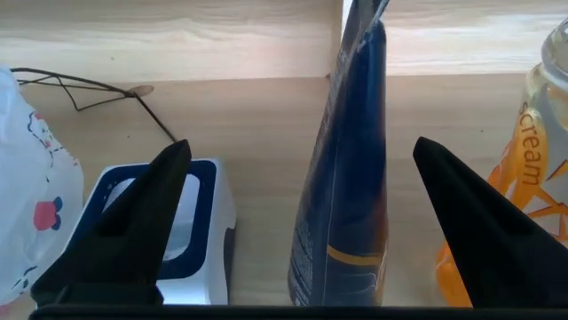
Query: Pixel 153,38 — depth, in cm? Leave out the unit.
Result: 45.8
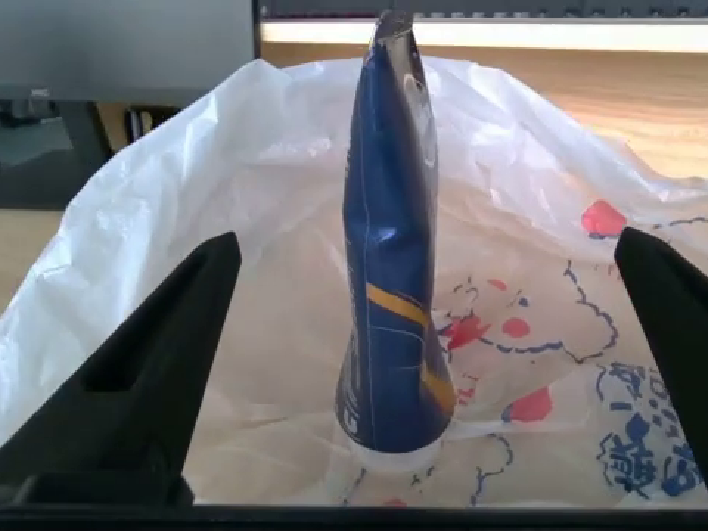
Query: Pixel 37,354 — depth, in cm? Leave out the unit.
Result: 11.8
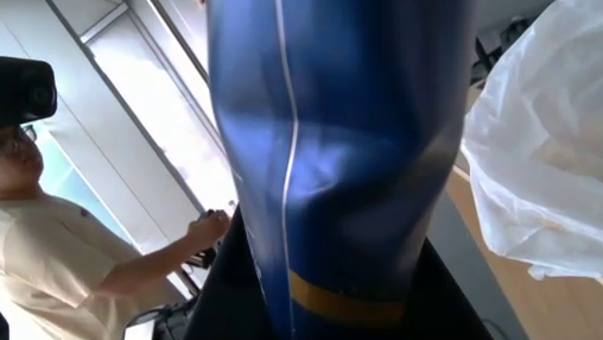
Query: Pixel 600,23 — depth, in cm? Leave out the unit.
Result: 38.3
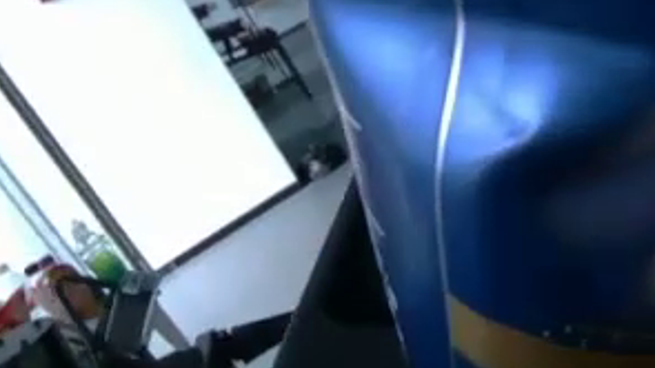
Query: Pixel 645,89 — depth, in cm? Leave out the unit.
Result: 4.4
